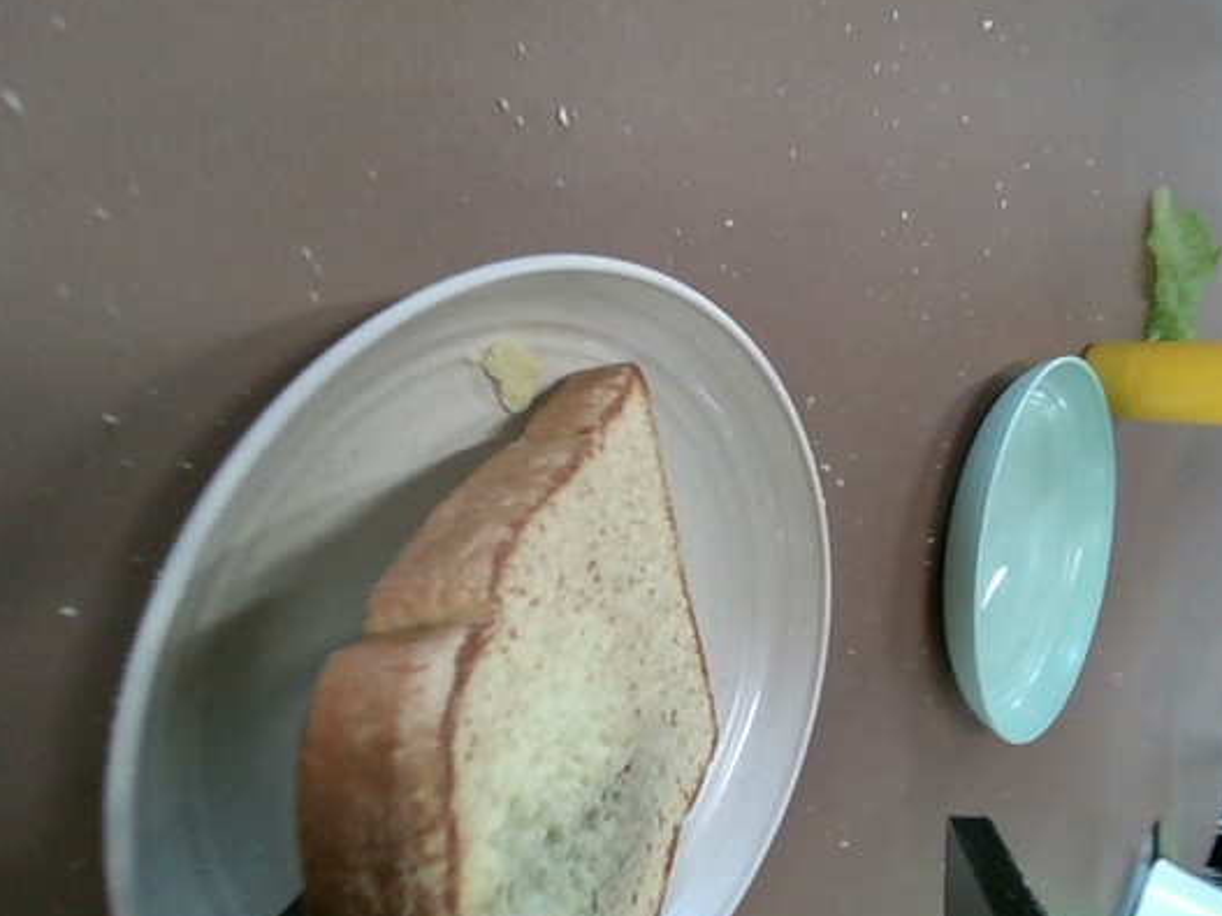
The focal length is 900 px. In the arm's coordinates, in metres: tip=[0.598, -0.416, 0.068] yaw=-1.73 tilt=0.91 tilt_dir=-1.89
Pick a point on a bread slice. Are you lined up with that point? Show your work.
Bread slice: pixel (513, 731)
Where the gripper would land if it went straight down: (624, 809)
Offset right in the image: about -0.031 m
Offset up in the image: about 0.031 m
Image right, in the arm's axes = (cos(yaw), sin(yaw)) = (cos(-1.73), sin(-1.73)) = (-0.159, -0.987)
Image up, in the arm's axes = (-sin(yaw), cos(yaw)) = (0.987, -0.159)
Move = offset right * image right + offset up * image up = -0.031 * (-0.159, -0.987) + 0.031 * (0.987, -0.159) = (0.036, 0.026) m
Goal = tip + move = (0.598, -0.416) + (0.036, 0.026) = (0.634, -0.390) m
Length of the move = sqrt(0.036^2 + 0.026^2) = 0.044 m
Lined up (within 0.02 m)? 0.044 >= 0.02, so no
